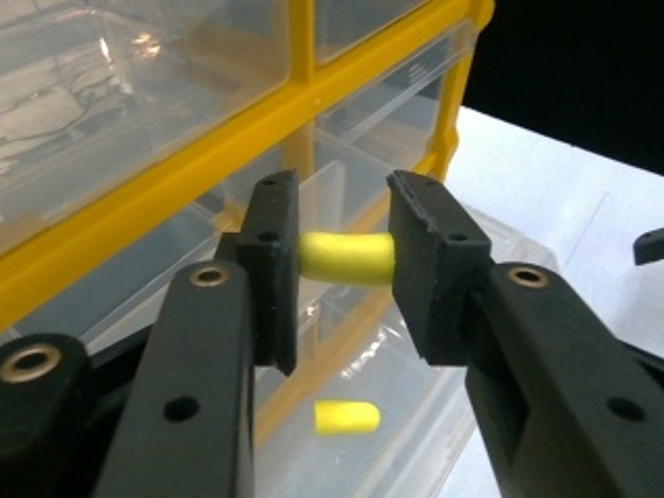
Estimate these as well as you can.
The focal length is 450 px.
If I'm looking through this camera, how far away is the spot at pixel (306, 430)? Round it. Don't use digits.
Twenty-nine centimetres.
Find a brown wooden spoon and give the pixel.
Brown wooden spoon not found.
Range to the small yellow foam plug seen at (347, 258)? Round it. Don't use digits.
Ten centimetres.
